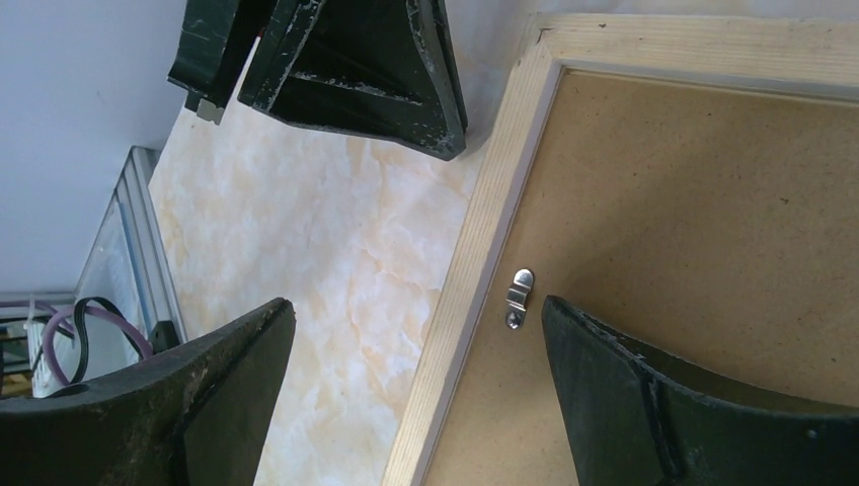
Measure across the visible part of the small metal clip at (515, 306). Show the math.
Actual size ≈ 2.3 cm
Endpoints: (511, 328), (524, 269)
Size in the image = √((524 − 511)² + (328 − 269)²) = 60 px
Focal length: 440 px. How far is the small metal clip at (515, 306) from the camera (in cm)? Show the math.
Depth = focal length × actual size ÷ size in the image = 440 × 2.3 ÷ 60 = 16.9 cm
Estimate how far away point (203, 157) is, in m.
0.363
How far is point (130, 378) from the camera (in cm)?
7.9
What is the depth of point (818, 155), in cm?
11.0
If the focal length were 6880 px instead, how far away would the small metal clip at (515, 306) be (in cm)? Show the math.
Depth = focal length × actual size ÷ size in the image = 6880 × 2.3 ÷ 60 = 263.7 cm
